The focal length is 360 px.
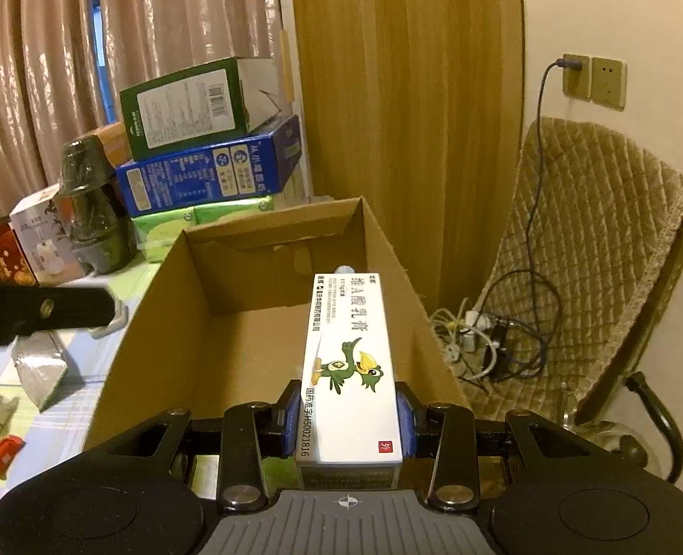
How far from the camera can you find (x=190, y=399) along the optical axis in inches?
12.67

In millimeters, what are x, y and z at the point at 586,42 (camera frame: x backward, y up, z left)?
(-446, 437, -437)

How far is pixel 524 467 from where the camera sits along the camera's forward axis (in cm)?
5.9

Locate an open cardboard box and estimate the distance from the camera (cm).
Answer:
(153, 301), 28.9 cm

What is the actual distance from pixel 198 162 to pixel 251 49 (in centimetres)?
105.5

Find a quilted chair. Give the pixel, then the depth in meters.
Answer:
(591,257), 0.504 meters

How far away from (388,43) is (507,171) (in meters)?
0.411

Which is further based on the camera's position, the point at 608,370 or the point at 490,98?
the point at 490,98

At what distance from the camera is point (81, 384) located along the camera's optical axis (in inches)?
14.28

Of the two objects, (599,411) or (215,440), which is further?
(599,411)

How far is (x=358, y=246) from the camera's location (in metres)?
0.421

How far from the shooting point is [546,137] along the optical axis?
58.3 centimetres

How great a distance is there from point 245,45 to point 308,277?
1254 mm

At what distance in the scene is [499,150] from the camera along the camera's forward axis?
0.759 metres

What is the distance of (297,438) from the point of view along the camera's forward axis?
0.353 ft

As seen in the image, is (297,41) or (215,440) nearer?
(215,440)

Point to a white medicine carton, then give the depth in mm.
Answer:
(348, 369), 133 mm

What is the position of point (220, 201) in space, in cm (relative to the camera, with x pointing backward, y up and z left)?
(-52.9, 11.7, 18.4)

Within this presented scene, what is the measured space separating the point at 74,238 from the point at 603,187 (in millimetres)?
904

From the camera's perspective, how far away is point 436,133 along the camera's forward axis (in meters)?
0.718
